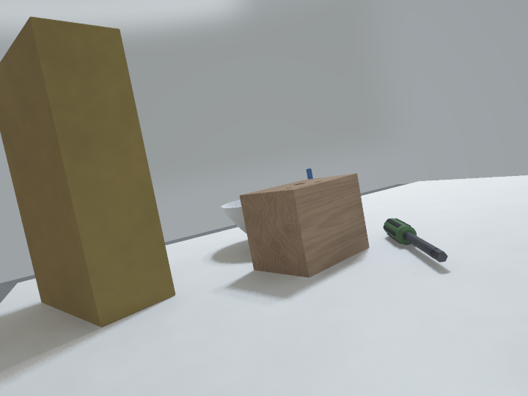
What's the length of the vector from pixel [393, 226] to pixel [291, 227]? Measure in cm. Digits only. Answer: 12
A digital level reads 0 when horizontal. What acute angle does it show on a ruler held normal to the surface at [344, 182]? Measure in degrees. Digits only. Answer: 0
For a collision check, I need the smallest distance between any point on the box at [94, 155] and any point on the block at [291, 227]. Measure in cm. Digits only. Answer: 8
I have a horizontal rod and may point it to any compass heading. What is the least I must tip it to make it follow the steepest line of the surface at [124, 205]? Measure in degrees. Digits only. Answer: 90
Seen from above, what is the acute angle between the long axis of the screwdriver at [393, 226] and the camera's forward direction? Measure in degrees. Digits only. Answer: 5
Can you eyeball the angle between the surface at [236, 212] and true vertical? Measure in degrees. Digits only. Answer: 24
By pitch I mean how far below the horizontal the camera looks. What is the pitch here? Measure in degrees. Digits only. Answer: 5
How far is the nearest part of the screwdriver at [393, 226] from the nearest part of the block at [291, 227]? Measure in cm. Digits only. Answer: 2
